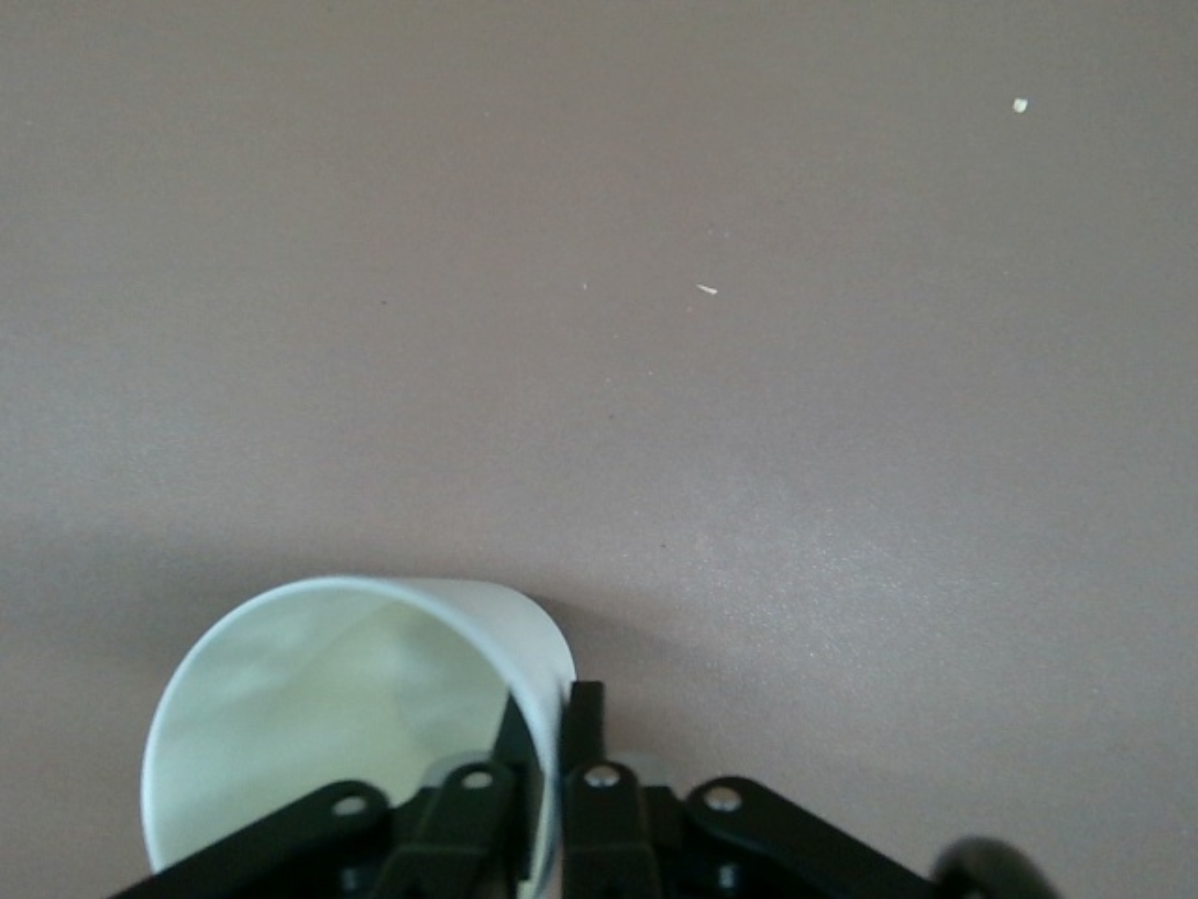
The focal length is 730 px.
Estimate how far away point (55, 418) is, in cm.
22.6
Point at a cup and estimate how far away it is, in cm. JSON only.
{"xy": [334, 678], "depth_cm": 19.1}
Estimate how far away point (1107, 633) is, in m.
0.207
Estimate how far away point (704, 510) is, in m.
0.216
